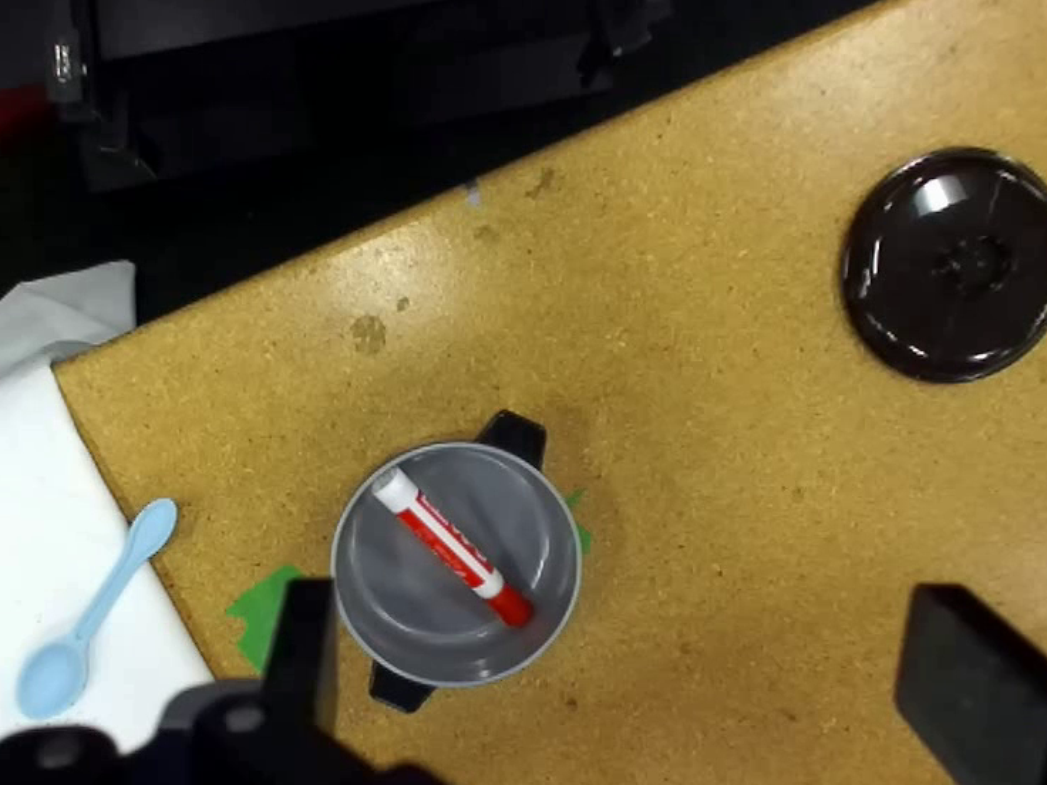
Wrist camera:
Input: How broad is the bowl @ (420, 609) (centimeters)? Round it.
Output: roughly 13 centimeters
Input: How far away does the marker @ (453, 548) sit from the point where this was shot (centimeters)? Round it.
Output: Maybe 52 centimeters.
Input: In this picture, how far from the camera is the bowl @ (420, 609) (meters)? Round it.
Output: Roughly 0.57 meters from the viewpoint.
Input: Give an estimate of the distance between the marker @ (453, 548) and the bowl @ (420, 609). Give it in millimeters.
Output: Close to 65 millimeters.
